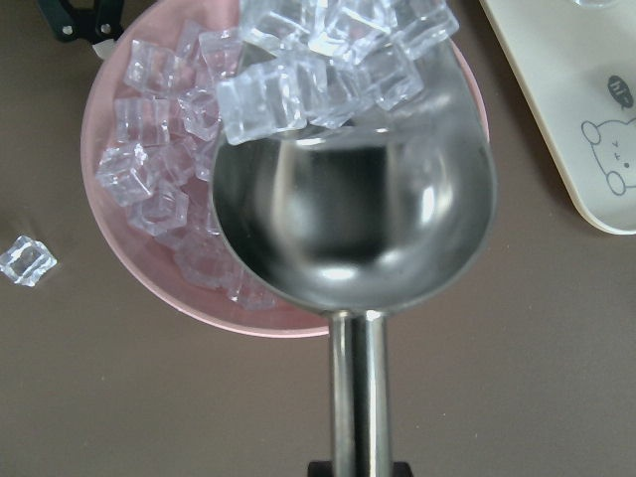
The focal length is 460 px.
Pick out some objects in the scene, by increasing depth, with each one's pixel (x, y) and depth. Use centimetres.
1. clear plastic ice cube: [274, 26], 14.5 cm
2. clear plastic ice cube: [345, 30], 14.6 cm
3. clear plastic ice cube: [262, 100], 14.6 cm
4. clear plastic ice cube: [344, 98], 14.8 cm
5. clear plastic ice cube: [418, 25], 14.8 cm
6. clear plastic ice cube: [387, 75], 14.9 cm
7. pink bowl: [151, 262], 23.3 cm
8. clear plastic ice cube: [123, 171], 23.4 cm
9. clear plastic ice cube: [166, 210], 25.1 cm
10. clear plastic ice cube: [152, 70], 25.2 cm
11. clear plastic ice cube: [221, 51], 25.3 cm
12. clear plastic ice cube: [145, 121], 25.3 cm
13. clear plastic ice cube: [242, 288], 25.8 cm
14. clear plastic ice cube: [205, 261], 25.9 cm
15. clear plastic ice cube: [199, 105], 25.9 cm
16. clear plastic ice cube: [173, 163], 26.4 cm
17. black clip: [68, 23], 27.6 cm
18. clear plastic ice cube: [27, 259], 29.8 cm
19. white tray: [574, 67], 35.4 cm

